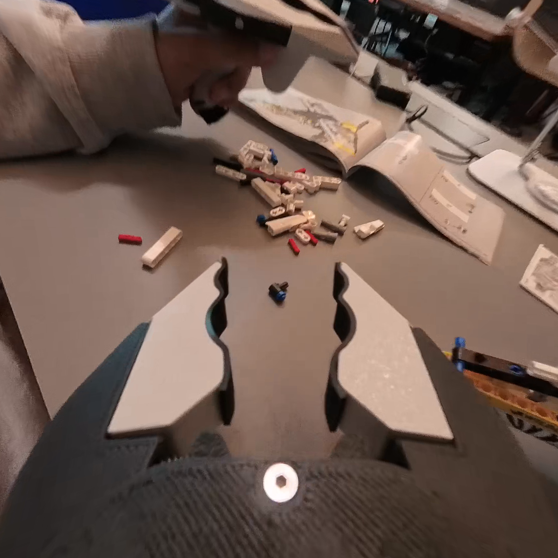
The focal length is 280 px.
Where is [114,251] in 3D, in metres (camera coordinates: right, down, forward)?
(-0.117, -0.019, 0.204)

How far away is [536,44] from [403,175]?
0.655 feet

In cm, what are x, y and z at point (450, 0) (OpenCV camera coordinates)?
(104.5, -169.3, 176.5)

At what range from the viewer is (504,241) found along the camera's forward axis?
0.32 m

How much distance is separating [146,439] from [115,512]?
1.5cm

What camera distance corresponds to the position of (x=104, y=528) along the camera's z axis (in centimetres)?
4.3

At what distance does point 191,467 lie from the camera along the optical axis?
0.05 metres

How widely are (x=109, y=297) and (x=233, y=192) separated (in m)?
0.15

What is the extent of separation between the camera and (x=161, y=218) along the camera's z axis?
23.2 cm

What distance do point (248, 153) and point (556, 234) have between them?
0.39m

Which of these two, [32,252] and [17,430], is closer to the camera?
[17,430]

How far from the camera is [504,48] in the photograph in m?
1.41

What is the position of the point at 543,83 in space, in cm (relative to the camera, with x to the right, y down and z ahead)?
(247.5, -181.7, 267.5)

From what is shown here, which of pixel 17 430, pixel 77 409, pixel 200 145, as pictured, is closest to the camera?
pixel 77 409

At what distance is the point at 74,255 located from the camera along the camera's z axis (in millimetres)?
194

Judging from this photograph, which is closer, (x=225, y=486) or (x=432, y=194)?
(x=225, y=486)

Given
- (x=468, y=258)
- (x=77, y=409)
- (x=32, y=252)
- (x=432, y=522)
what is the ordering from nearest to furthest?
(x=432, y=522) → (x=77, y=409) → (x=32, y=252) → (x=468, y=258)

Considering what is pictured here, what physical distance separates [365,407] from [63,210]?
0.25 meters

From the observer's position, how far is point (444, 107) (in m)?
0.56

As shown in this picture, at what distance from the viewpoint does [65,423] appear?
6.2 centimetres

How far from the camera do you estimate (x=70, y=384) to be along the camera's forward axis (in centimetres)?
14.8

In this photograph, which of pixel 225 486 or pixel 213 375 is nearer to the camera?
pixel 225 486

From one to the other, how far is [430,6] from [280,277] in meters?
1.89
